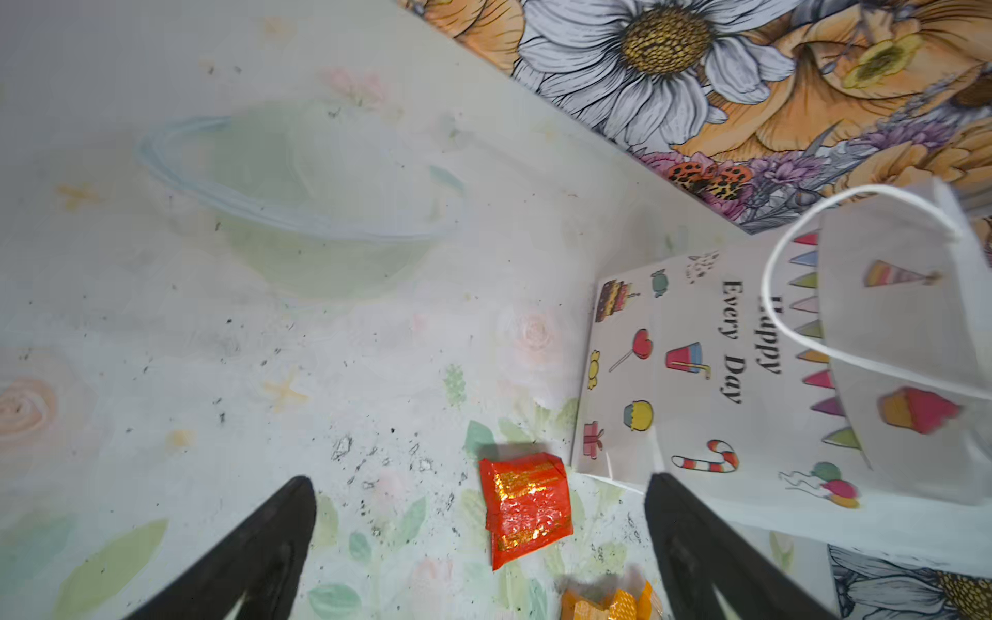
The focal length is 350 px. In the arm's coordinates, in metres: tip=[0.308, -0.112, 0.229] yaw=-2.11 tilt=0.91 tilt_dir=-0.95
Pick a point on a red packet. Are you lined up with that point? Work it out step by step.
Red packet: at (525, 485)
Spot straight below the gripper: (355, 456)
Offset right in the image: about 0.141 m
Offset up in the image: about -0.026 m
Image right, in the arm's axes = (cos(yaw), sin(yaw)) = (cos(-2.11), sin(-2.11)) = (-0.513, -0.858)
Image up, in the arm's axes = (-sin(yaw), cos(yaw)) = (0.858, -0.513)
Move = offset right * image right + offset up * image up = 0.141 * (-0.513, -0.858) + (-0.026) * (0.858, -0.513) = (-0.095, -0.108) m
Goal = tip + move = (0.308, -0.112) + (-0.095, -0.108) = (0.213, -0.220) m
Length of the move = sqrt((-0.095)^2 + (-0.108)^2) = 0.144 m
Lined up (within 0.02 m)? 0.144 >= 0.02, so no
